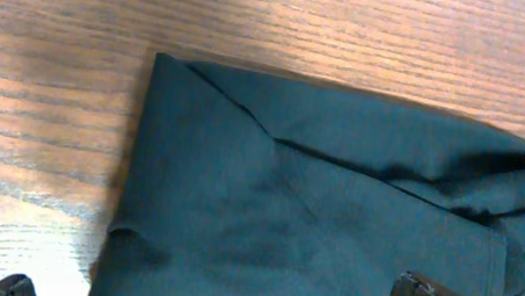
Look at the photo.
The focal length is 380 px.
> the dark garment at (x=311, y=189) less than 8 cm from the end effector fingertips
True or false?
false
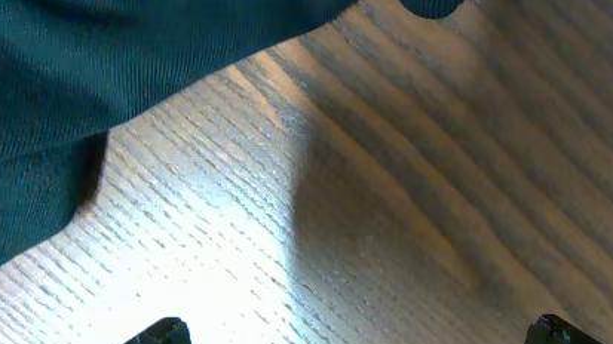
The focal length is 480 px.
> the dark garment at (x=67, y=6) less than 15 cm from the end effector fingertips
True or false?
true
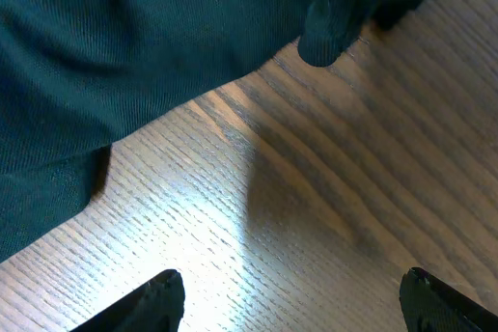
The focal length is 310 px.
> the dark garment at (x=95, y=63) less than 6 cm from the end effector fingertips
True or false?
false
